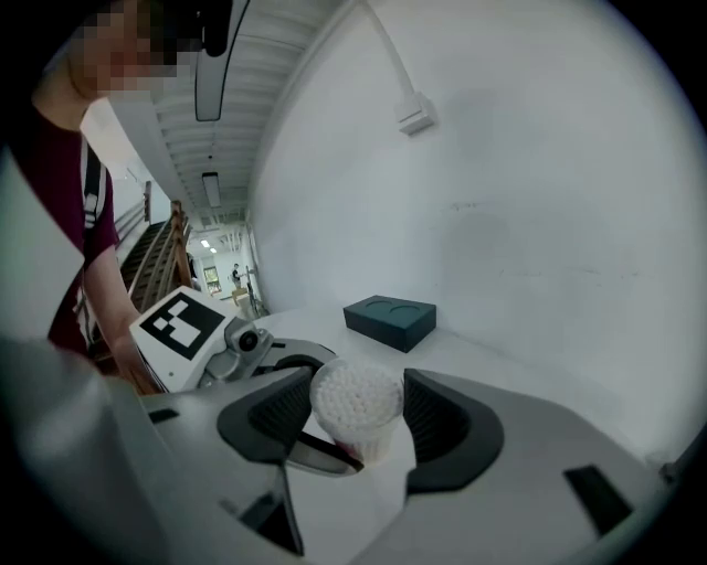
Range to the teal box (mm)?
397 millimeters
